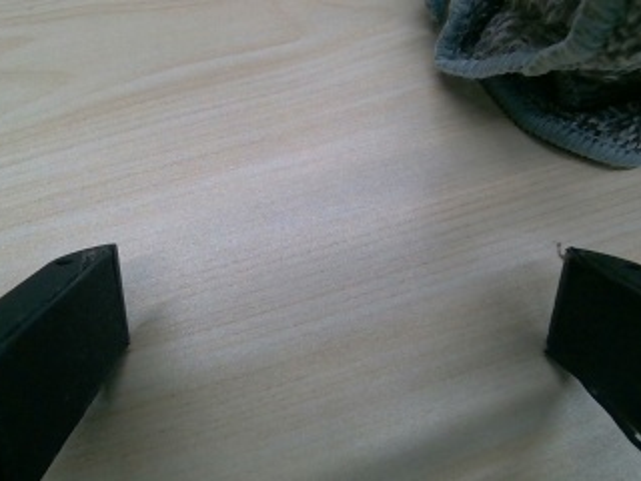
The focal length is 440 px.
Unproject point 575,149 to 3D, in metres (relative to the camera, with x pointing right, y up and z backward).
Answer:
(0.069, 0.025, -0.121)

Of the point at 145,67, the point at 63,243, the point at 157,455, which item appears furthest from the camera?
the point at 145,67

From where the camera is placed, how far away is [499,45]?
4.50 inches

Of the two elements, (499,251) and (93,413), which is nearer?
(93,413)

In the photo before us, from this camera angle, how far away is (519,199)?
0.115 meters

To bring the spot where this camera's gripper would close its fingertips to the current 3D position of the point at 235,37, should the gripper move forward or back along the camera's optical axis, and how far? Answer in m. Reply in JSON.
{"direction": "forward", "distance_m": 0.027}

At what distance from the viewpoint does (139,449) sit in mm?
85

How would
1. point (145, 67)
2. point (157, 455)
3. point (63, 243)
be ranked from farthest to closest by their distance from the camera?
1. point (145, 67)
2. point (63, 243)
3. point (157, 455)

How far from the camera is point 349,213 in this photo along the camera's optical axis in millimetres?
112

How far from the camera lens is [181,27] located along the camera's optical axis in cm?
14.3

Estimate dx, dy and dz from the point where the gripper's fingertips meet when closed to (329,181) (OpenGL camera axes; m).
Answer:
(-0.002, 0.023, -0.002)

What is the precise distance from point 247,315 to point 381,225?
4.0 centimetres

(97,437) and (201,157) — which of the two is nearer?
(97,437)

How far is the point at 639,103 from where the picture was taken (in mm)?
119

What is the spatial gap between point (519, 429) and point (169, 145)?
4.31 inches

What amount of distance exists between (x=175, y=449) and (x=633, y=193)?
0.420 feet

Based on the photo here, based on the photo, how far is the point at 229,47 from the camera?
0.139 metres

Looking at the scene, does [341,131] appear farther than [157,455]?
Yes

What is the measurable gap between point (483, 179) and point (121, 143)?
3.95 inches

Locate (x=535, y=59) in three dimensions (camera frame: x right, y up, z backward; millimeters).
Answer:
(49, 42, -102)

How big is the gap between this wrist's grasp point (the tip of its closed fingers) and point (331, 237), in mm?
10

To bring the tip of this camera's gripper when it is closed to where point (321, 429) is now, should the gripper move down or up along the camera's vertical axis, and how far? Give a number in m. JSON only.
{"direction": "down", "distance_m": 0.031}

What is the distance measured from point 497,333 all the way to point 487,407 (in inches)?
0.65

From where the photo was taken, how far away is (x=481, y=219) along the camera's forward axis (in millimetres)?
112

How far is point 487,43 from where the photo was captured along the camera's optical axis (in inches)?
4.65

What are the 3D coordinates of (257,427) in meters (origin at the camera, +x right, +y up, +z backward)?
(-0.013, -0.038, -0.087)

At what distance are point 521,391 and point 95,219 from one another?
0.354ft
